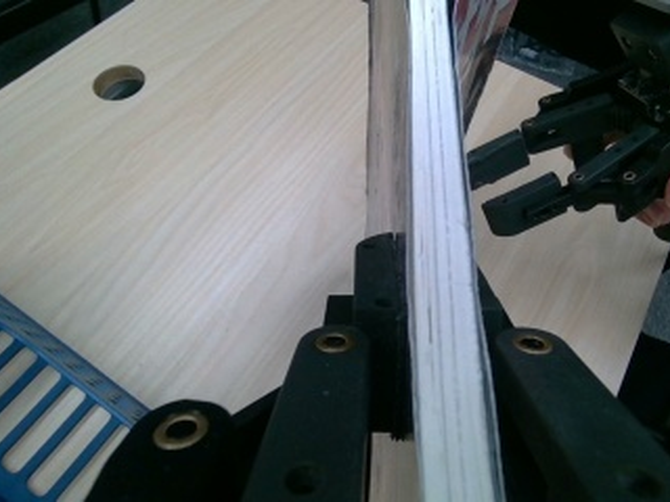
what is distance of point (396, 327) to the camera
A rough figure will do. Spell it out. Answer: eight centimetres
Which is the closer of the two, point (176, 438) or point (34, 218)? Answer: point (176, 438)
Which of point (576, 310) and point (137, 220) is at the front, depth-wise? Answer: point (576, 310)
At what distance from the camera does point (172, 134) appear? A rough figure will do. Spell it out. Answer: forty-three centimetres
What's the camera's distance to point (158, 249)? A rough figure will do. Spell it out. Answer: thirty-seven centimetres
Determine the distance from point (34, 218) to point (172, 134). A rough figure will do. Spell it out. Answer: thirteen centimetres
